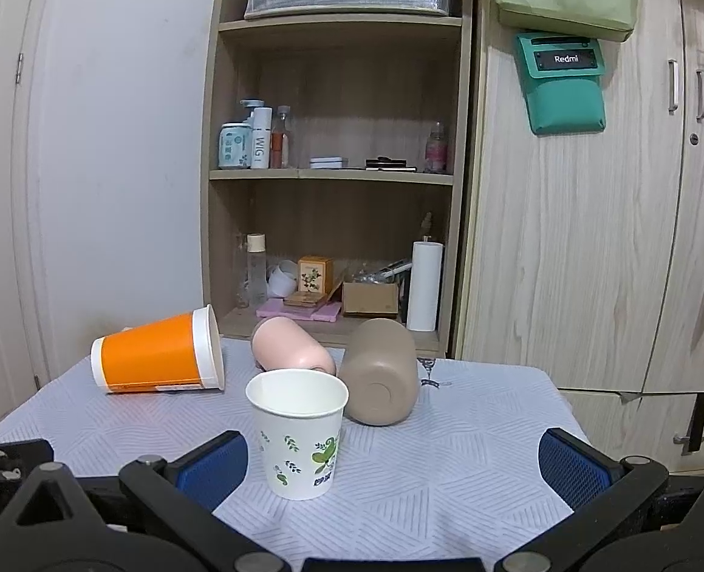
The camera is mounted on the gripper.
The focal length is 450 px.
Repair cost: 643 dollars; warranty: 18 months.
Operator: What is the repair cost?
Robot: 643 dollars
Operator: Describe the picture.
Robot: Several cups, some lying on their sides, sit on a cloth-covered table in front of a gripper, with wooden shelves and a cabinet behind.
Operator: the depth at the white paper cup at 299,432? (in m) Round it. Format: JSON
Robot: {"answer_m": 0.29}
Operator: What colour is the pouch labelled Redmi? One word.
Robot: Green
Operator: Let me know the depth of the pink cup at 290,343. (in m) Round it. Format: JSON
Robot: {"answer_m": 0.46}
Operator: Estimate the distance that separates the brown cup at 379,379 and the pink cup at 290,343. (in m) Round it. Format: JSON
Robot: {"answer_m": 0.11}
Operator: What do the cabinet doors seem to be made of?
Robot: They seem to be made of light wood or a wood-look board.
